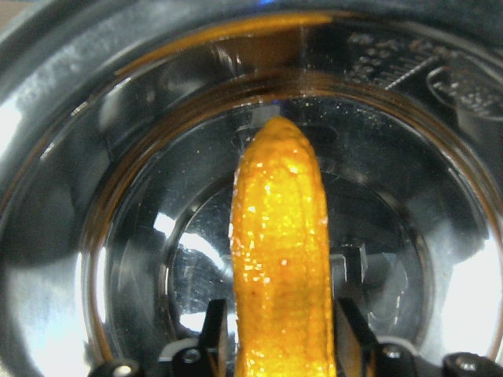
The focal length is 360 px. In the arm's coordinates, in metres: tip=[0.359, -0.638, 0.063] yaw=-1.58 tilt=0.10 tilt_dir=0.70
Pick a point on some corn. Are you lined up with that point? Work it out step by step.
Corn: at (278, 233)
Where the gripper would land: (280, 322)
Offset right in the image: about 0.000 m
Offset up in the image: about 0.045 m
Image right, in the arm's axes = (cos(yaw), sin(yaw)) = (cos(-1.58), sin(-1.58)) = (-0.009, -1.000)
Image up, in the arm's axes = (-sin(yaw), cos(yaw)) = (1.000, -0.009)
Move = offset right * image right + offset up * image up = 0.000 * (-0.009, -1.000) + 0.045 * (1.000, -0.009) = (0.045, 0.000) m
New position = tip + move = (0.359, -0.638) + (0.045, 0.000) = (0.404, -0.638) m
Distance to move = sqrt(0.045^2 + 0.000^2) = 0.045 m
Lined up (within 0.02 m)? 0.045 >= 0.02, so no
